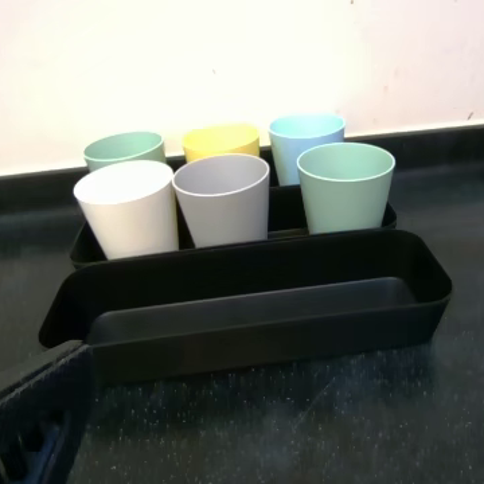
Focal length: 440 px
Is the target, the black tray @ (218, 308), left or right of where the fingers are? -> left
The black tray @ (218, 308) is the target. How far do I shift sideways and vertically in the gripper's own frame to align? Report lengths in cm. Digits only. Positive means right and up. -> (-6.1, -12.1)
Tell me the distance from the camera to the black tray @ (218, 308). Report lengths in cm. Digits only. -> 33.7
